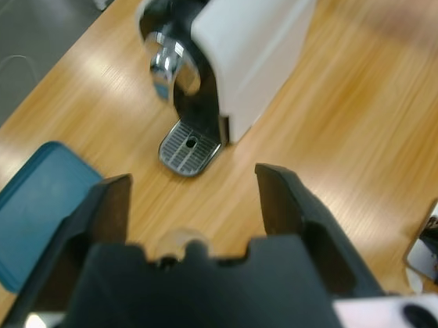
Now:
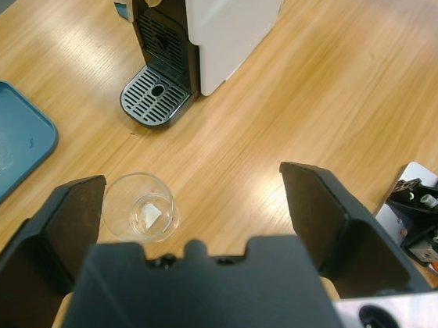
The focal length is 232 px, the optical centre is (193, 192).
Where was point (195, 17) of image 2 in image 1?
[227, 95]
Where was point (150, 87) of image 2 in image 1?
[185, 139]
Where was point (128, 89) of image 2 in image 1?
[166, 142]
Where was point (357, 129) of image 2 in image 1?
[386, 164]
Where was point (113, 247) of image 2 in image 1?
on the gripper
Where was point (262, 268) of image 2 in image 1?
on the gripper
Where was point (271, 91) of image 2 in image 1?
[297, 132]
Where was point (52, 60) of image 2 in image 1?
[97, 117]
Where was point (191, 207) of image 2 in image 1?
[228, 247]
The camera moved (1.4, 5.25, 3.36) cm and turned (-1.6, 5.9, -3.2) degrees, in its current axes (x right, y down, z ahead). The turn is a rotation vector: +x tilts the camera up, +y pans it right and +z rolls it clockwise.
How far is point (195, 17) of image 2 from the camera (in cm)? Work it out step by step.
In image 1: (227, 95)
Lens distortion: small
Corrected for the turn = (227, 95) rotated by (1.6, -5.9, 3.2) degrees = (209, 90)
Parallax in y = 90 - 17 = 73 px
Pixels from centre = 90 - 192 = -102 px
Depth = (focal length * move down - pixels from centre * move ahead) / parallax = (232 * 5.25 - (-102) * 3.36) / 73 = (1218 - (-342.72)) / 73 = 1560.72 / 73 = 21.4 cm
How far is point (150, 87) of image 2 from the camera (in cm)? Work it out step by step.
In image 1: (185, 139)
Lens distortion: small
Corrected for the turn = (185, 139) rotated by (1.6, -5.9, 3.2) degrees = (164, 131)
Parallax in y = 131 - 87 = 44 px
Pixels from centre = 131 - 192 = -61 px
Depth = (focal length * move down - pixels from centre * move ahead) / parallax = (232 * 5.25 - (-61) * 3.36) / 44 = (1218 - (-204.96)) / 44 = 1422.96 / 44 = 32.3 cm
